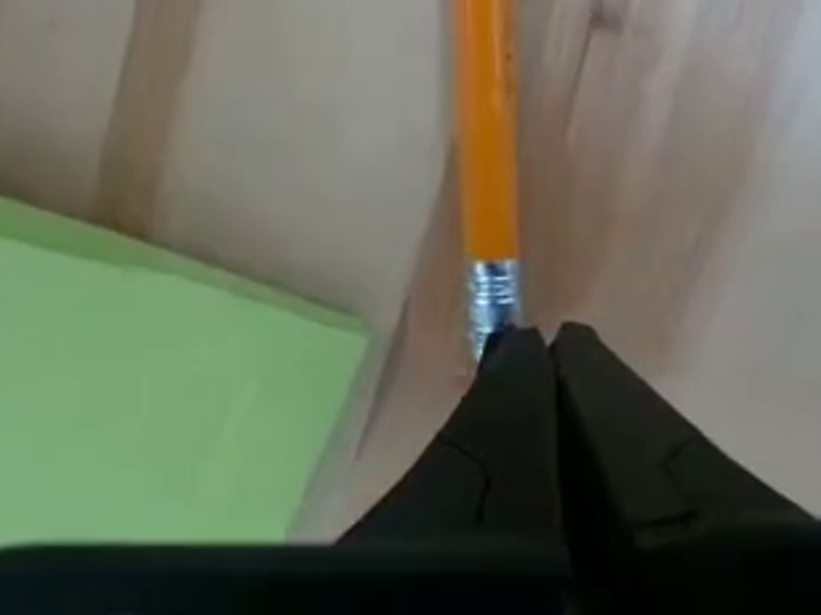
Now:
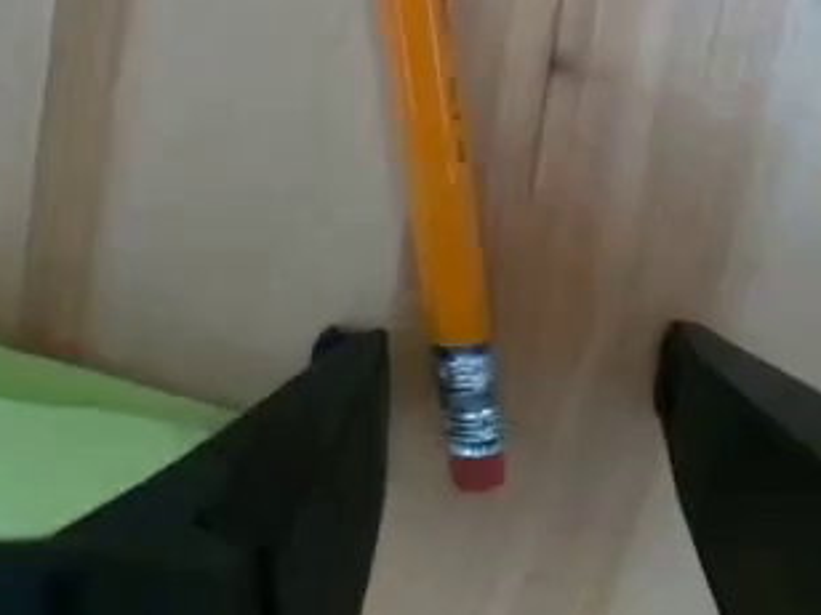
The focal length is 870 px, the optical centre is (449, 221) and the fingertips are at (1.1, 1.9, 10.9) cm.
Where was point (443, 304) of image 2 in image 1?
[477, 219]
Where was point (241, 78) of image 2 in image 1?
[313, 18]
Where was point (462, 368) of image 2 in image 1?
[485, 285]
